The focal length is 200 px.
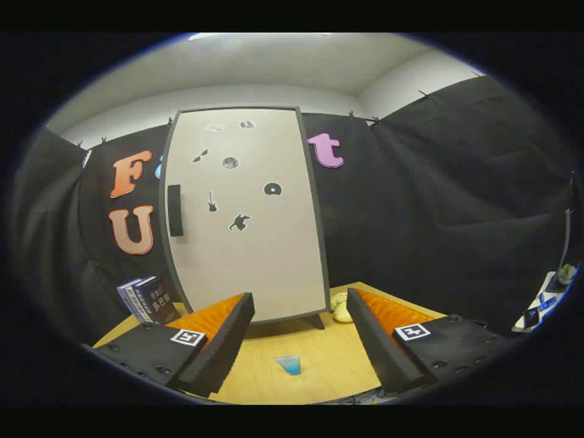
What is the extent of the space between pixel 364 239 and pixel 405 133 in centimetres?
85.7

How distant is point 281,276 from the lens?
0.480 meters

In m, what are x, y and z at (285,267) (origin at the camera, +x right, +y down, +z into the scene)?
(-0.018, 0.140, 0.484)

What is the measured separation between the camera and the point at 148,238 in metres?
0.811

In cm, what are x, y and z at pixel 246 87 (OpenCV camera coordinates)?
(-62.6, -204.7, 208.4)

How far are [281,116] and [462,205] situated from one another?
3.244 feet

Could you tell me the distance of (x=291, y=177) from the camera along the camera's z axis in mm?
504

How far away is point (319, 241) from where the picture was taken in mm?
512

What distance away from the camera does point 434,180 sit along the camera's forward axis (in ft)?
2.954

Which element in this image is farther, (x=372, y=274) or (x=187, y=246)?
(x=372, y=274)

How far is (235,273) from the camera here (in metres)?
0.451

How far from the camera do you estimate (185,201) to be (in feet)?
1.418

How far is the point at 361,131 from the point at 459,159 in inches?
28.25

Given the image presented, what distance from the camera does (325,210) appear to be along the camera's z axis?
108.9 cm

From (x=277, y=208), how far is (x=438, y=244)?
96.2 cm

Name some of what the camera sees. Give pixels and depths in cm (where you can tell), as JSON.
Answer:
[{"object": "wooden table", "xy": [323, 371]}, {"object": "tall white cabinet", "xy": [247, 213], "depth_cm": 47.0}, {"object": "dark handle", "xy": [176, 210], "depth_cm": 40.8}]

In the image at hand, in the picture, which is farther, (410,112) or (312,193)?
(410,112)

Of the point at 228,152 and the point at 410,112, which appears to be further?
the point at 410,112
